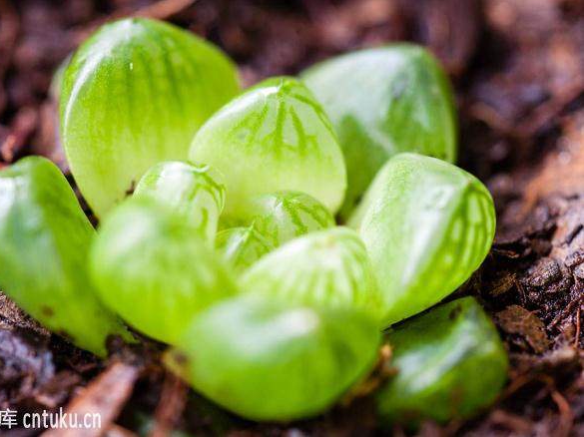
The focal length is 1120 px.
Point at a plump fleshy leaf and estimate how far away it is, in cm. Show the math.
Pixel: (275, 356)
Endpoints: (167, 360), (376, 354)
Span in pixels = √((376 - 167)² + (360 - 354)²) = 209 px
Real span ≈ 1.4 cm
Distance = focal length · real span / span in pixels = 1120 · 1.4 / 209 = 7.5 cm
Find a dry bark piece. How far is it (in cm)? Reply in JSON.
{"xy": [524, 326], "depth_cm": 9.1}
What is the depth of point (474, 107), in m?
0.126
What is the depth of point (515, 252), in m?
0.100
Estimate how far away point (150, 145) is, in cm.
9.8
